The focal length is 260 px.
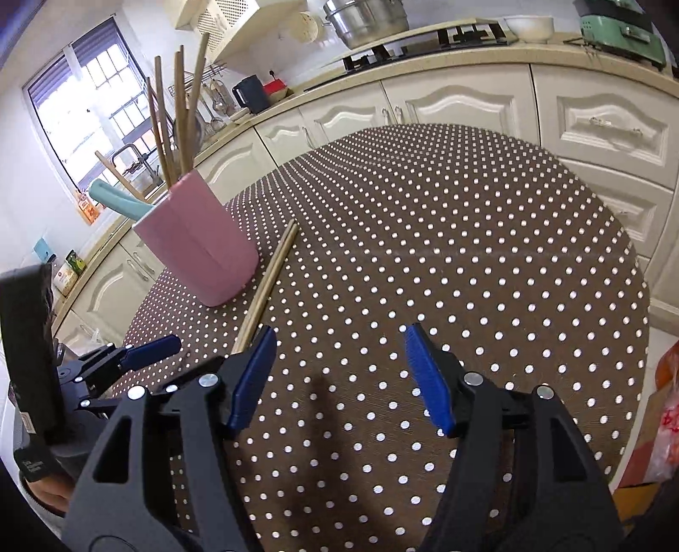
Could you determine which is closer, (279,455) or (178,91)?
(279,455)

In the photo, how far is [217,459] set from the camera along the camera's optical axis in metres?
0.043

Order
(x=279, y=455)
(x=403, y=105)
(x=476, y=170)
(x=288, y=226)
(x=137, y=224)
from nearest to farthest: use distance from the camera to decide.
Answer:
(x=279, y=455) → (x=137, y=224) → (x=476, y=170) → (x=288, y=226) → (x=403, y=105)

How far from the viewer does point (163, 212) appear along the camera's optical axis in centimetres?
17.1

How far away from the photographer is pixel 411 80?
0.539 meters

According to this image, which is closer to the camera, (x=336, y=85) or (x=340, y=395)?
(x=340, y=395)

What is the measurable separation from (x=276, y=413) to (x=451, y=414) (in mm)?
107

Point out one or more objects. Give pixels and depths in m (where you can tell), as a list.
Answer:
- orange bag (662, 424)
- cup (199, 246): 0.196 m
- loose chopsticks (271, 271): 0.218 m
- steel pot (364, 21)

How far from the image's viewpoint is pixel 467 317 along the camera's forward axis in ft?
0.414

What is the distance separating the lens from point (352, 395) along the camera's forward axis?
0.403 ft

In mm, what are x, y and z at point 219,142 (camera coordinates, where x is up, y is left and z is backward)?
(572, 578, -1056)

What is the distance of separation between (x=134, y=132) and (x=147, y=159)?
0.902 feet

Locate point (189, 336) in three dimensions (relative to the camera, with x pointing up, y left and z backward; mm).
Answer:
(-70, 144, -213)

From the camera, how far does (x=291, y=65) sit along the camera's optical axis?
1326 mm

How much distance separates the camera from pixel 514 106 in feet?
1.357

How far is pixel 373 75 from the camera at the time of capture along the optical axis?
587 mm

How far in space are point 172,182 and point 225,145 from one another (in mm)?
1107

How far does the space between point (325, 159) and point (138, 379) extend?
0.393 m
